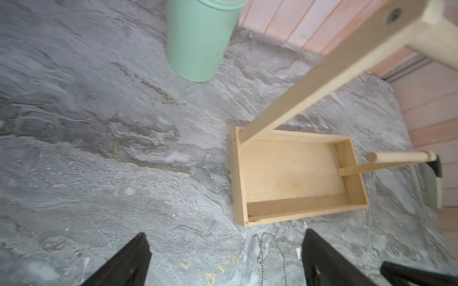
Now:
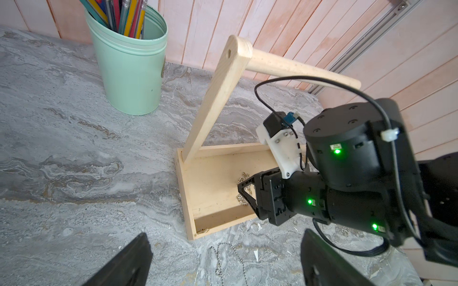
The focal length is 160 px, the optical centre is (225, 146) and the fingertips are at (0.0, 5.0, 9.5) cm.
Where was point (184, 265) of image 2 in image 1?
[229, 246]
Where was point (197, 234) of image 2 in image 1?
[249, 222]
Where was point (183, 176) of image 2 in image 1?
[239, 157]
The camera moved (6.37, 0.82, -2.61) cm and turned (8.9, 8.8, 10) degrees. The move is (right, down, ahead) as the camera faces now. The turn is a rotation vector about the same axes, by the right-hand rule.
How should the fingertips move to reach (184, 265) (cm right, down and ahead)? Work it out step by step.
In image 1: (229, 246)
Lens distortion: small
With the camera's turn undone = (229, 246) rotated by (-8.9, -8.8, -10) degrees = (225, 284)
Shift in x = 225 - 184 = 41 px
Pixels from centre = 225 - 225 = 0 px
Depth = (focal length * move right - pixels from centre * move ahead) / shift = (160 * 6.37 - 0 * (-2.61)) / 41 = (1019.2 - 0) / 41 = 1019.2 / 41 = 24.9 cm
Right of the camera ~ -6.3 cm
Down from the camera ~ 17.4 cm
Offset = (right, down, depth) - fingertips = (-6.3, 17.4, 24.9) - (0.0, 5.0, 9.5) = (-6.3, 12.4, 15.4) cm
If I closed now, would that point be between the fingertips? no
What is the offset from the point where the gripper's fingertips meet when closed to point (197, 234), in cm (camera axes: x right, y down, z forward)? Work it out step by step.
In image 1: (249, 222)
Lens distortion: small
With the camera's turn undone = (249, 222) rotated by (-8.9, -8.8, -10) degrees = (241, 250)
Shift in x = 241 - 197 = 44 px
Pixels from centre = 241 - 225 = 16 px
Depth = (focal length * move right - pixels from centre * move ahead) / shift = (160 * 6.37 - 16 * (-2.61)) / 44 = (1019.2 - (-41.76)) / 44 = 1060.96 / 44 = 24.1 cm
Right of the camera ~ -4.1 cm
Down from the camera ~ 12.4 cm
Offset = (right, down, depth) - fingertips = (-4.1, 12.4, 24.1) - (0.0, 5.0, 9.5) = (-4.1, 7.4, 14.6) cm
If I closed now, would that point be between the fingertips? no
